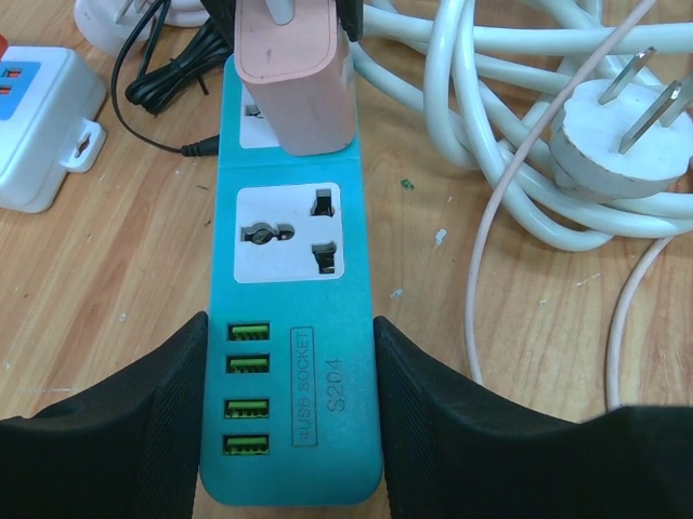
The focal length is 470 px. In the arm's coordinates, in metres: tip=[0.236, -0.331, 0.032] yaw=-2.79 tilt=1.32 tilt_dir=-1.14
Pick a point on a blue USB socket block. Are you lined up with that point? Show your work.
Blue USB socket block: at (289, 413)
Going straight down, the gripper lands at: (297, 322)
Offset right in the picture ≈ 0.003 m
Offset up in the picture ≈ -0.030 m
Picture right, in the arm's axes = (cos(yaw), sin(yaw)) = (cos(-2.79), sin(-2.79)) = (-0.939, -0.344)
Picture up, in the arm's axes = (-sin(yaw), cos(yaw)) = (0.344, -0.939)
Move = offset right · picture right + offset up · picture up = 0.003 · (-0.939, -0.344) + (-0.030) · (0.344, -0.939) = (-0.013, 0.027) m
Goal = tip + move = (0.236, -0.331) + (-0.013, 0.027) = (0.223, -0.304) m
Length of the move = √((-0.013)² + 0.027²) = 0.030 m
Lined up (within 0.02 m)? 0.030 ≥ 0.02, so no
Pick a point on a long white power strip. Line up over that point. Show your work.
Long white power strip: at (28, 137)
Going straight down, the gripper lands at: (297, 322)
Offset right in the picture ≈ -0.122 m
Offset up in the picture ≈ 0.088 m
Picture right, in the arm's axes = (cos(yaw), sin(yaw)) = (cos(-2.79), sin(-2.79)) = (-0.939, -0.344)
Picture up, in the arm's axes = (-sin(yaw), cos(yaw)) = (0.344, -0.939)
Move = offset right · picture right + offset up · picture up = -0.122 · (-0.939, -0.344) + 0.088 · (0.344, -0.939) = (0.145, -0.041) m
Goal = tip + move = (0.236, -0.331) + (0.145, -0.041) = (0.381, -0.372) m
Length of the move = √(0.145² + (-0.041)²) = 0.151 m
Lined up already (within 0.02 m)? 0.151 ≥ 0.02, so no
